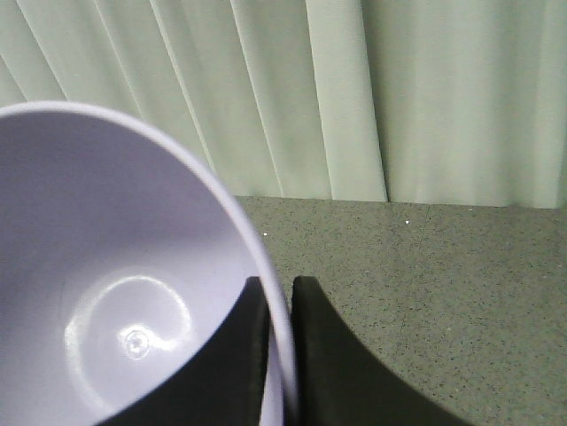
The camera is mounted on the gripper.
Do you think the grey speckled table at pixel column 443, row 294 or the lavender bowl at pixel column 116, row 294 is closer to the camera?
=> lavender bowl
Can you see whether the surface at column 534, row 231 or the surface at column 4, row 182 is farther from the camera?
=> surface at column 534, row 231
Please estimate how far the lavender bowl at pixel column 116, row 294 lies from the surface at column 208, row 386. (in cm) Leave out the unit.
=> 11.1
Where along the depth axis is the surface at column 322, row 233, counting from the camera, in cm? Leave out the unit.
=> 67.9
